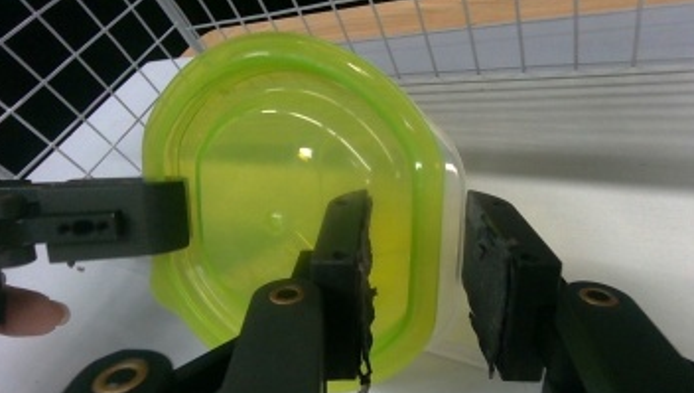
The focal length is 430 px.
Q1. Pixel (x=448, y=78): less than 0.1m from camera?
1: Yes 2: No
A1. 2: No

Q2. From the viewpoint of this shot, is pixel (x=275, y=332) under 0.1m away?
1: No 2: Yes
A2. 2: Yes

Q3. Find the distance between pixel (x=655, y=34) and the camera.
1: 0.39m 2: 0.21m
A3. 2: 0.21m

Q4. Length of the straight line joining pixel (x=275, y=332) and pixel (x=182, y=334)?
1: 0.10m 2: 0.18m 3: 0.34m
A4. 2: 0.18m

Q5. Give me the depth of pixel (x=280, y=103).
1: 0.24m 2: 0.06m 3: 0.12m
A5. 3: 0.12m

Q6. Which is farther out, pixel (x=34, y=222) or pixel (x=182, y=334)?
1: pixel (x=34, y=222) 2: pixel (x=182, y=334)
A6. 2: pixel (x=182, y=334)

